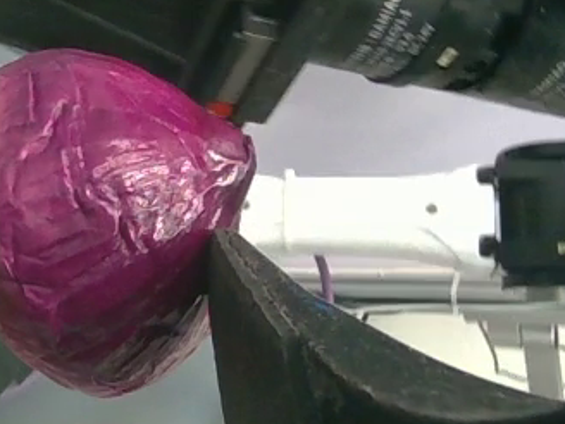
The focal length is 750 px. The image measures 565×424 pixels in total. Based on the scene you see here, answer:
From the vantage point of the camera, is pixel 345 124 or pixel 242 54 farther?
pixel 345 124

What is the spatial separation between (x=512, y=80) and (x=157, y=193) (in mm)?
135

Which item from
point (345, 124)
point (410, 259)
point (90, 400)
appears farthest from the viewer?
point (345, 124)

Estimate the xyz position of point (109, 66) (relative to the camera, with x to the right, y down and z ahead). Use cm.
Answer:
(-3.3, -2.8, 13.8)

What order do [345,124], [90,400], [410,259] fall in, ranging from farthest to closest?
[345,124], [90,400], [410,259]

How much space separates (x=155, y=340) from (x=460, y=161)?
27.70 inches

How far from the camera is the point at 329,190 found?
52.8cm

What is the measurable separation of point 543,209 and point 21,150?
1.369ft

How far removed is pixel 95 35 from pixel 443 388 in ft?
0.568

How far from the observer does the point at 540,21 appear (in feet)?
0.714

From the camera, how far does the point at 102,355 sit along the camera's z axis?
0.446 feet

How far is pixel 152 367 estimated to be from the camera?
14.4 cm

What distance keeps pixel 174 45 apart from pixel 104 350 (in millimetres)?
112

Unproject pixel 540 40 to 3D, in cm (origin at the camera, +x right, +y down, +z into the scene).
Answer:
(6.8, -4.7, 22.1)

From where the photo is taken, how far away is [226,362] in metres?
0.132

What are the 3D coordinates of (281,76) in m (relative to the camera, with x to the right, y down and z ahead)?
(-0.001, -0.037, 0.210)

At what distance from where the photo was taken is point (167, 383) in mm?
778

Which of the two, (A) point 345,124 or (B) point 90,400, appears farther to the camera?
(A) point 345,124

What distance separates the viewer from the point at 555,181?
19.45 inches

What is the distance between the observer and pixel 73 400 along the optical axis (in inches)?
24.84

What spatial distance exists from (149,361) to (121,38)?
0.112m

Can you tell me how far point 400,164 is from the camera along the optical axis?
2.728 ft

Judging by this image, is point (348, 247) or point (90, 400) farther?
point (90, 400)
